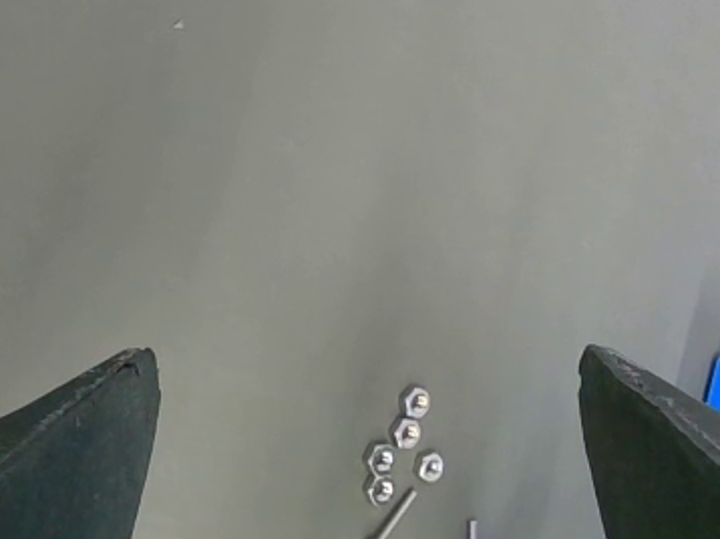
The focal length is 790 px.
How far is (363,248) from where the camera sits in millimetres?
343

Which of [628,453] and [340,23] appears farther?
[340,23]

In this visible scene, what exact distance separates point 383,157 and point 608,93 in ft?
0.52

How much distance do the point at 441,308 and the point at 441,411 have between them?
49mm

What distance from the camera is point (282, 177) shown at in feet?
1.04

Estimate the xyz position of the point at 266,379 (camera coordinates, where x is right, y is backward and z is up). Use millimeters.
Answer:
(-38, -320, -44)

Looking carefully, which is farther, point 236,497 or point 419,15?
point 419,15

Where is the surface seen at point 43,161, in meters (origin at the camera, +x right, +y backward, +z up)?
(-0.107, -0.264, 0.036)

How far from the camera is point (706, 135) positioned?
1.595ft

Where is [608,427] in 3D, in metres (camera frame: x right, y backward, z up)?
(0.041, -0.128, -0.026)

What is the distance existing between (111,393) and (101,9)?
0.19 m

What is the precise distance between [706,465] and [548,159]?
12.96 inches

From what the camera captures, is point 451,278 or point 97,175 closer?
point 97,175

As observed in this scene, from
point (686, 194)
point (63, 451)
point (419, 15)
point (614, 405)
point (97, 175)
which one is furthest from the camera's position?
point (686, 194)

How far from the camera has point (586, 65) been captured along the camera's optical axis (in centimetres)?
41.8

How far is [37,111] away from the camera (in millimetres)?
262

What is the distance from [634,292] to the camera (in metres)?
0.46

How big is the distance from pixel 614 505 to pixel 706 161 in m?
0.42

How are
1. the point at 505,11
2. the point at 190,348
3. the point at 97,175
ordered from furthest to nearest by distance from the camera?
the point at 505,11
the point at 190,348
the point at 97,175

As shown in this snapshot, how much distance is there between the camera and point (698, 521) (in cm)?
9.3

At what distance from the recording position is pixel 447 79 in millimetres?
362

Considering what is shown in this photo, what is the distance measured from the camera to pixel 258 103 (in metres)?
0.31

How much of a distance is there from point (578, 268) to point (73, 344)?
0.875ft
